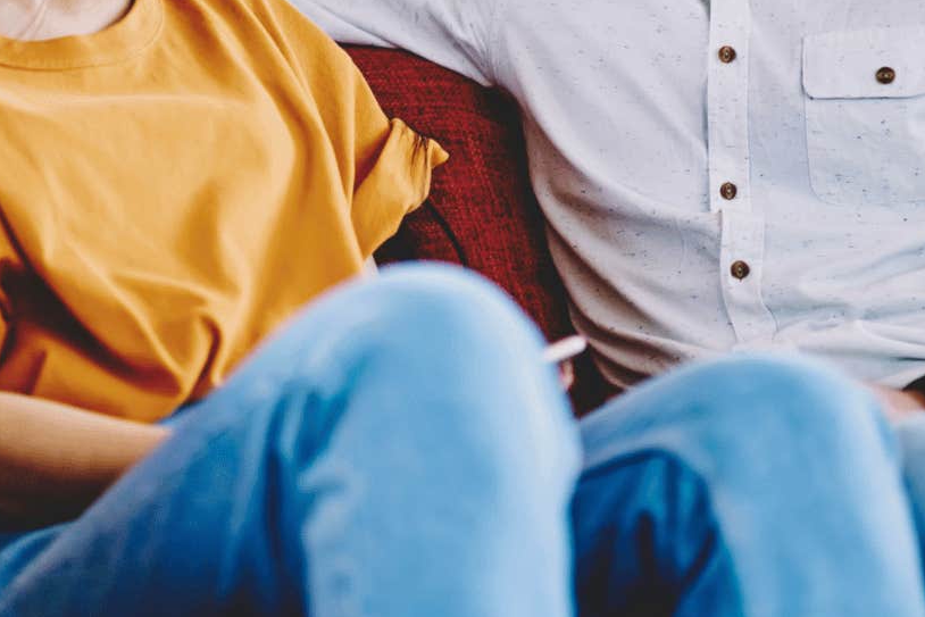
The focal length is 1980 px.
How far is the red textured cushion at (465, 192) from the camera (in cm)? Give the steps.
Edge pixels: (343, 46), (568, 333)
Physical size ~ 33.0 cm
Size in the image = sqrt((568 - 343)**2 + (333 - 46)**2) = 365 px
Depth = focal length * physical size / size in the image = 1980 * 33.0 / 365 = 179.0 cm
